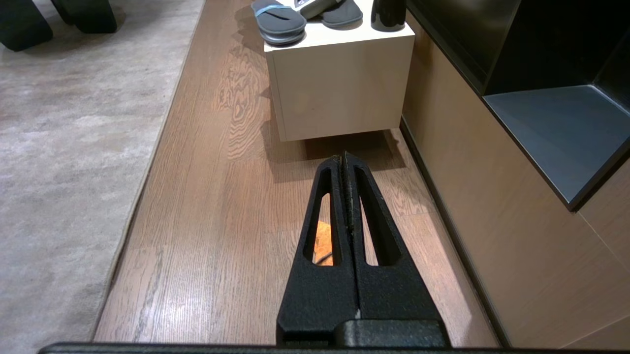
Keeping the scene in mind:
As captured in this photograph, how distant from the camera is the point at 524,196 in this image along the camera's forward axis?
0.553 meters

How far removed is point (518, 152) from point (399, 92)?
42.8cm

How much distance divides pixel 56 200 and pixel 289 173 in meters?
0.755

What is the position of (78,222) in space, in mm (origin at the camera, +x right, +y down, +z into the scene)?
(-706, 150, 956)

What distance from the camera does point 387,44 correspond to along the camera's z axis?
814 mm

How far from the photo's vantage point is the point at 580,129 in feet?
1.812

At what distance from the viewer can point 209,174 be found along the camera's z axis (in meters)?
1.073

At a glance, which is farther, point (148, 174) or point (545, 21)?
point (148, 174)

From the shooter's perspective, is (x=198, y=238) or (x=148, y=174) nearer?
(x=198, y=238)

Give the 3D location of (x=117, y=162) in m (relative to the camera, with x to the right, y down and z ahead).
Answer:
(-0.692, -0.038, 1.131)

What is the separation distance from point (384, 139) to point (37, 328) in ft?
3.619

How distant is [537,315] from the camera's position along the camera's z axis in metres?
0.547

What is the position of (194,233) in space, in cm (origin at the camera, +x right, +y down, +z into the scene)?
(-34.0, 17.2, 91.8)

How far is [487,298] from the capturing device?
2.322 ft

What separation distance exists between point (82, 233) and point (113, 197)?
142 mm

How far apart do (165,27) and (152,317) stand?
1764 millimetres

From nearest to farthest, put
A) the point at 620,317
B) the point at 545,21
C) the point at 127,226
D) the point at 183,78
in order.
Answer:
the point at 620,317 < the point at 545,21 < the point at 127,226 < the point at 183,78

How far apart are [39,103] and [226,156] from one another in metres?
0.987

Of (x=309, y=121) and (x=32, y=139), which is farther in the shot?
(x=32, y=139)

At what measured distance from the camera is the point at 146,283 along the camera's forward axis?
32.21 inches

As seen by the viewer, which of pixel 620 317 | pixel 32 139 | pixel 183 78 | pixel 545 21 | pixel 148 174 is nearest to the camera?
pixel 620 317

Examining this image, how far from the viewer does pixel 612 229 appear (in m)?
0.396

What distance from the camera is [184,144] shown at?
3.890 ft
